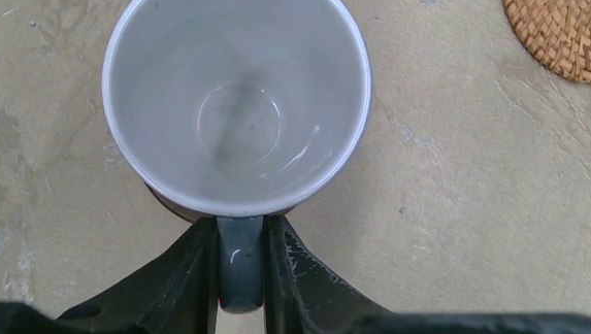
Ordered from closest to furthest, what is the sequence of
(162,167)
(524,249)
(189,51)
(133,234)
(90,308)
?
(90,308) → (162,167) → (189,51) → (133,234) → (524,249)

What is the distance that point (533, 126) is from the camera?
8.66 inches

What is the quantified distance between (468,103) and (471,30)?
37 millimetres

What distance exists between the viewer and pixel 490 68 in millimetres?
220

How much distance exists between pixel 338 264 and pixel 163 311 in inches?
5.54

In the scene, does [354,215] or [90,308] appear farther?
[354,215]

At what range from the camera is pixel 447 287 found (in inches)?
8.26

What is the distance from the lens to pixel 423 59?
0.709 feet

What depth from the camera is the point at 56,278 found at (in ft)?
0.623

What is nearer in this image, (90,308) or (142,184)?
(90,308)

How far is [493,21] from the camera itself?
0.222 metres

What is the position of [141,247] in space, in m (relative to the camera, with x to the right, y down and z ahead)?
(-0.069, 0.036, 0.195)

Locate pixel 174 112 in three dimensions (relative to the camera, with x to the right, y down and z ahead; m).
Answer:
(-0.043, -0.019, 0.153)

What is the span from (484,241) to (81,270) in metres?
0.184

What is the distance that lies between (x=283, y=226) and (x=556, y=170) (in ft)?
0.522

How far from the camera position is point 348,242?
0.206 metres

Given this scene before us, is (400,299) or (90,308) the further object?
(400,299)

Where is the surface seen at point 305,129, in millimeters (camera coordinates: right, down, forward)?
(3, -13, 156)

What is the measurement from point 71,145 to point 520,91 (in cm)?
21.4

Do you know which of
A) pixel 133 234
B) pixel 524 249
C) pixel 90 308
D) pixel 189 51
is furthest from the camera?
pixel 524 249

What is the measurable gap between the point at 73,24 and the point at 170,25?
10.4 cm

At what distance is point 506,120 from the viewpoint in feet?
0.718

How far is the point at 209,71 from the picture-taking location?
163mm
